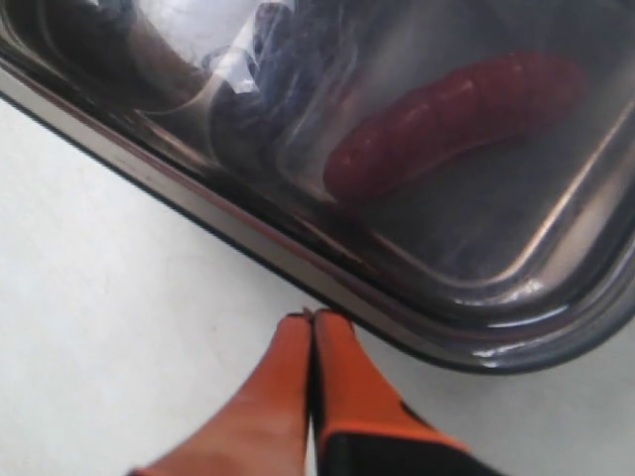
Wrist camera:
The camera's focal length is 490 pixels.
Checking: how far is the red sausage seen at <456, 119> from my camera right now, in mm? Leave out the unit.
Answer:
170
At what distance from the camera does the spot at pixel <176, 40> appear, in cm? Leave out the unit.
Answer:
22.0
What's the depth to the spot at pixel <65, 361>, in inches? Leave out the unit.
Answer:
8.7
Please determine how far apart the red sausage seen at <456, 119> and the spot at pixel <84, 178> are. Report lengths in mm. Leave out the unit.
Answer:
167
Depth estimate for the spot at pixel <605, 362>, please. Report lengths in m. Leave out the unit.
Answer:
0.173
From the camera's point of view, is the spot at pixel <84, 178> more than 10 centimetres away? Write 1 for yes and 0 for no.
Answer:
1
